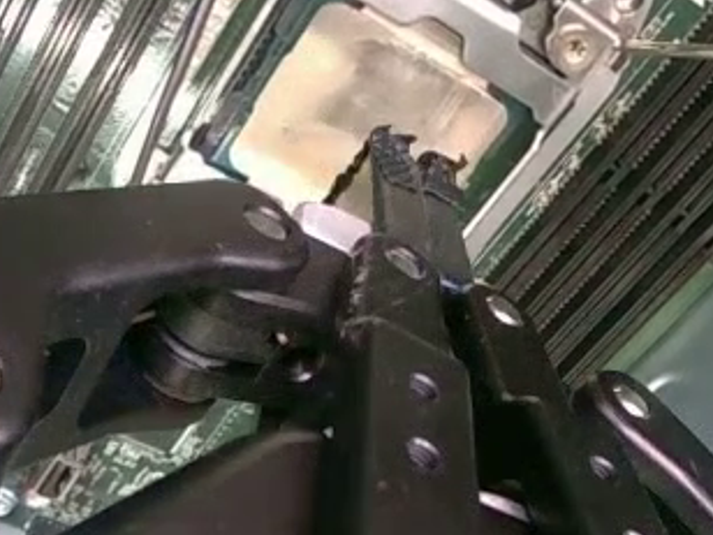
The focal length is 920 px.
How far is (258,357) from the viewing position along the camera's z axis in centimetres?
11.0

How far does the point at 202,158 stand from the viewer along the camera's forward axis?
0.18 meters

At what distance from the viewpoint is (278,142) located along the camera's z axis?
175mm

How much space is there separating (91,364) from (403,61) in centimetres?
9.5

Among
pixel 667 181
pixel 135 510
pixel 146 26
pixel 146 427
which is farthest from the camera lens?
pixel 667 181

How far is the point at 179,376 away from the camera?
0.349 feet

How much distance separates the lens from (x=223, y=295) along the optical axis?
0.10m

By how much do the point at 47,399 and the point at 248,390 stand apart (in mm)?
26

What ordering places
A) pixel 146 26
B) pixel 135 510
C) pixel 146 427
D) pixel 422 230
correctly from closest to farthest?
pixel 135 510, pixel 146 427, pixel 422 230, pixel 146 26

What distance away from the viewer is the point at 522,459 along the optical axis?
99 millimetres

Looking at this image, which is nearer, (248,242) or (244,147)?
(248,242)

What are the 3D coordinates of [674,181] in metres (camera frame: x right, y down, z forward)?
(0.067, -0.018, 0.194)

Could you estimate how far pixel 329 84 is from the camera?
0.557ft

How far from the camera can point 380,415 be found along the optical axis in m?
0.08

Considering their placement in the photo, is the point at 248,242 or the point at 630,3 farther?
the point at 630,3

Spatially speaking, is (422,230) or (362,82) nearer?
(422,230)

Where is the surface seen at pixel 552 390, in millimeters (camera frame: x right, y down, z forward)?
(23, 15, 112)

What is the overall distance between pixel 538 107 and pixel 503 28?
1.7 cm

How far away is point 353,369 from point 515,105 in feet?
0.33

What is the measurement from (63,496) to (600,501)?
0.574 ft

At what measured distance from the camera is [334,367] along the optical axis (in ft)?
0.32

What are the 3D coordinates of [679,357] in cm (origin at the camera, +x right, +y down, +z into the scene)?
(7.4, 2.1, 21.3)

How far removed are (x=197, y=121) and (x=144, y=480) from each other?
0.10 meters
